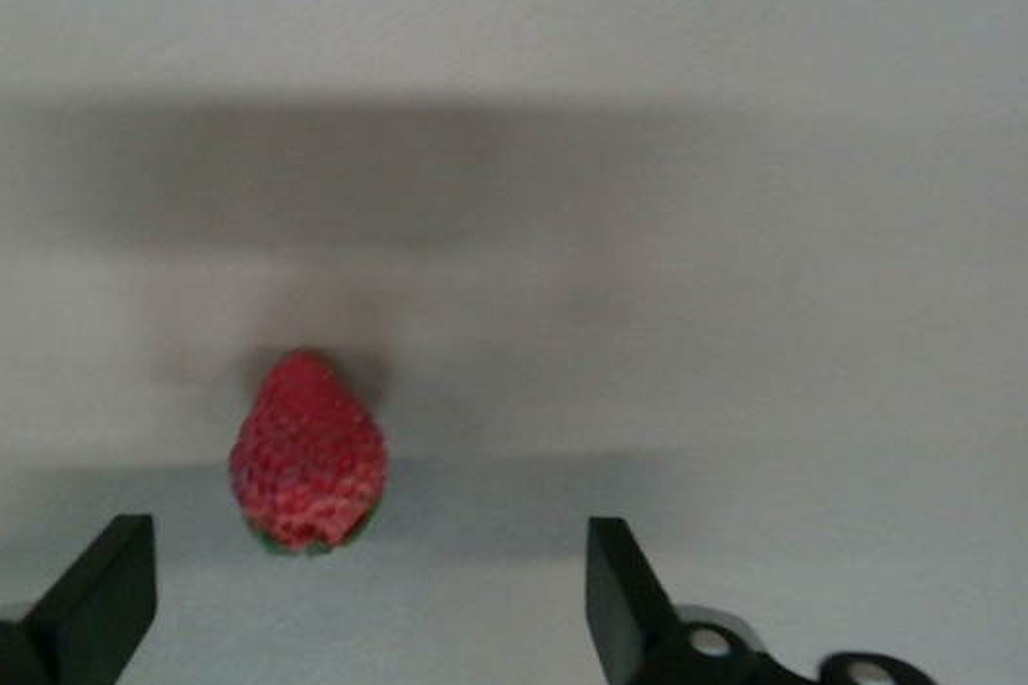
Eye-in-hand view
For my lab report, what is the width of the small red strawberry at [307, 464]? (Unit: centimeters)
2.8 cm

